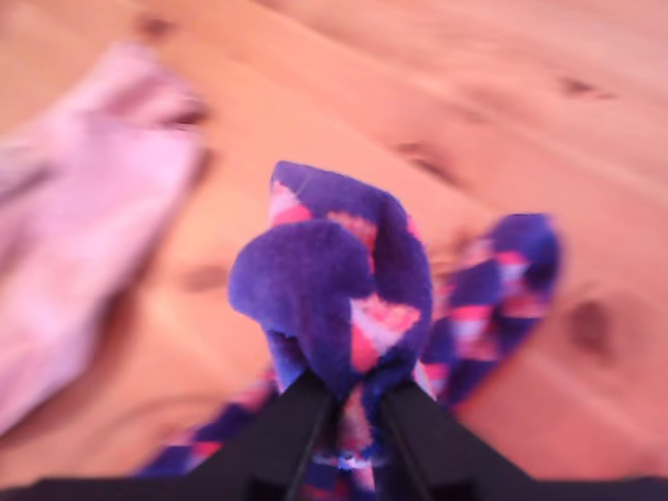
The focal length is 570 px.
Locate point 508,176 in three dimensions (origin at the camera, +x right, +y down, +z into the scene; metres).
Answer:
(0.090, -0.039, 0.294)

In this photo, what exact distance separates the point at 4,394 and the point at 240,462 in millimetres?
264

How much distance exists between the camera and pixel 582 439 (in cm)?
22.7

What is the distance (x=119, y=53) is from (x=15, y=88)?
0.104 m

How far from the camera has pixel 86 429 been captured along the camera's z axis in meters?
0.275

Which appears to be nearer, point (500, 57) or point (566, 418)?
point (566, 418)

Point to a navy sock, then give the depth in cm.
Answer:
(336, 280), 11.0 cm

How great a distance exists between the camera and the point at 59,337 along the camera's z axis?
28.5 centimetres

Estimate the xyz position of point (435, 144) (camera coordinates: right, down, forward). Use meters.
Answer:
(0.056, -0.059, 0.314)

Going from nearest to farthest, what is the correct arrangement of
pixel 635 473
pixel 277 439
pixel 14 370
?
1. pixel 277 439
2. pixel 635 473
3. pixel 14 370

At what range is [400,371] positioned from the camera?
0.107 m

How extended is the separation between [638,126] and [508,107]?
6.6 centimetres

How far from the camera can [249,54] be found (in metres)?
0.386

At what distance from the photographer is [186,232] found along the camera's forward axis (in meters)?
0.322

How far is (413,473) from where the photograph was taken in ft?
0.267

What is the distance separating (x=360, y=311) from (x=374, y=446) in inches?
0.98

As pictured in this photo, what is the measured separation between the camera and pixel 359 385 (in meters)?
0.105

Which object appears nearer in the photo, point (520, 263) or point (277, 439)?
point (277, 439)
